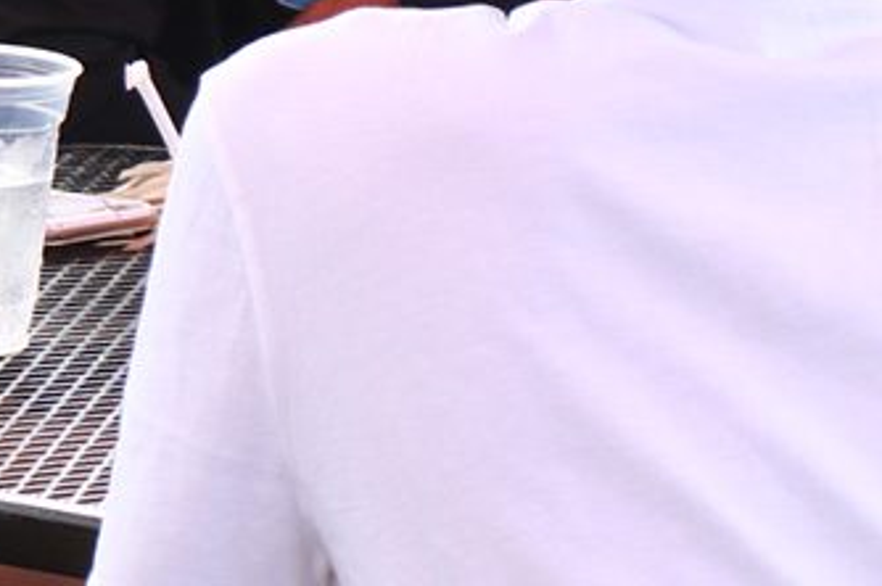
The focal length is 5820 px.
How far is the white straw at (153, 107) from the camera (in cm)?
242.2
